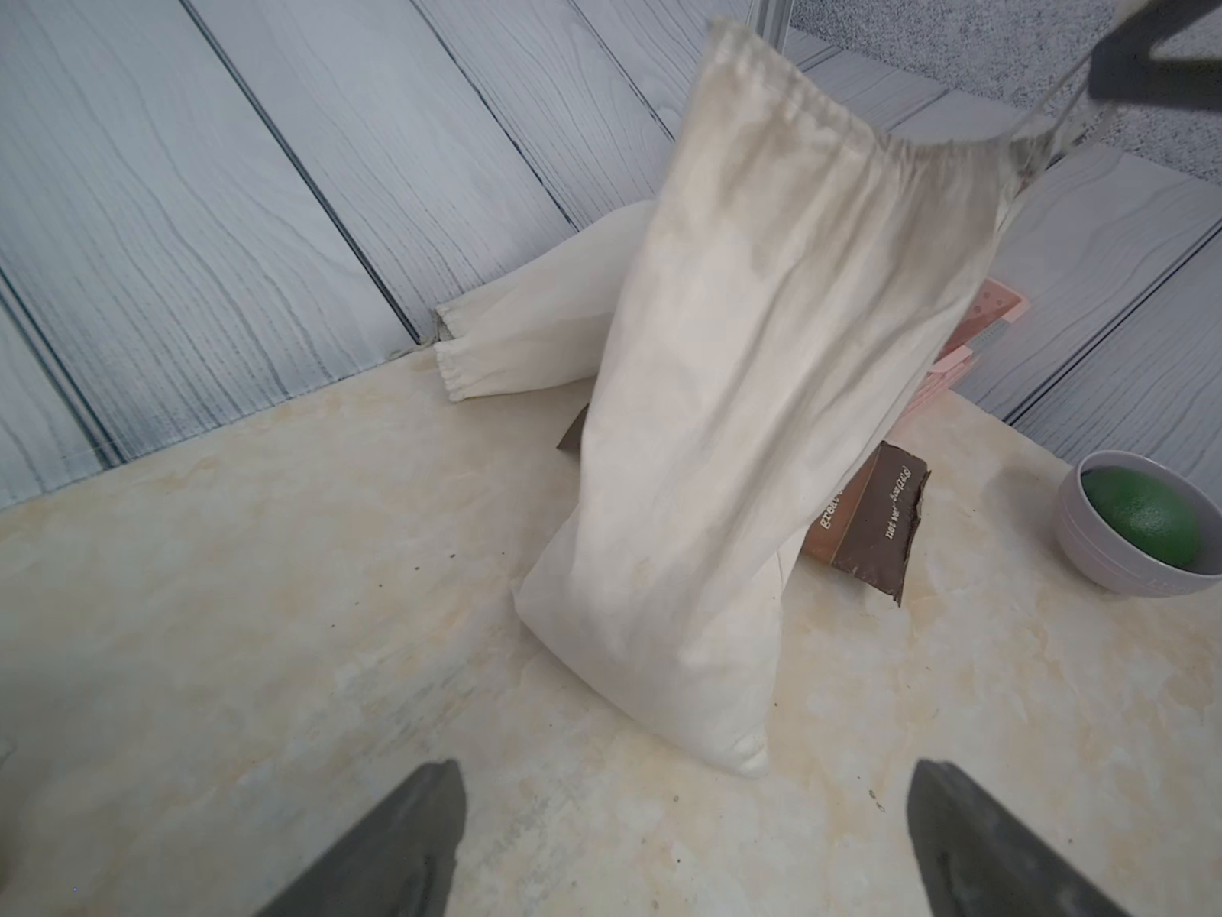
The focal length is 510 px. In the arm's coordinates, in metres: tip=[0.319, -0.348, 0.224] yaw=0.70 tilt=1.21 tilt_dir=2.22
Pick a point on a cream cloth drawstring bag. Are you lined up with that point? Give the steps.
Cream cloth drawstring bag: at (808, 269)
Spot straight below the gripper: (614, 900)
Gap right in the picture ≈ 0.047 m
Gap up in the picture ≈ 0.150 m
Picture right, in the arm's axes = (cos(yaw), sin(yaw)) = (cos(0.70), sin(0.70)) = (0.765, 0.644)
Picture up, in the arm's axes = (-sin(yaw), cos(yaw)) = (-0.644, 0.765)
Move = gap right × picture right + gap up × picture up = 0.047 × (0.765, 0.644) + 0.150 × (-0.644, 0.765) = (-0.061, 0.145) m
New position = tip + move = (0.319, -0.348) + (-0.061, 0.145) = (0.258, -0.203) m
Length of the move = √((-0.061)² + 0.145²) = 0.157 m
Lined up (within 0.02 m)? 0.157 ≥ 0.02, so no
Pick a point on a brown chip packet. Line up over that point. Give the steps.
Brown chip packet: at (859, 539)
Spot straight below the gripper: (614, 900)
Gap right in the picture ≈ 0.153 m
Gap up in the picture ≈ 0.183 m
Picture right, in the arm's axes = (cos(yaw), sin(yaw)) = (cos(0.70), sin(0.70)) = (0.765, 0.644)
Picture up, in the arm's axes = (-sin(yaw), cos(yaw)) = (-0.644, 0.765)
Move = gap right × picture right + gap up × picture up = 0.153 × (0.765, 0.644) + 0.183 × (-0.644, 0.765) = (-0.001, 0.239) m
New position = tip + move = (0.319, -0.348) + (-0.001, 0.239) = (0.318, -0.109) m
Length of the move = √((-0.001)² + 0.239²) = 0.239 m
Lined up before the move (within 0.02 m)? 0.239 ≥ 0.02, so no
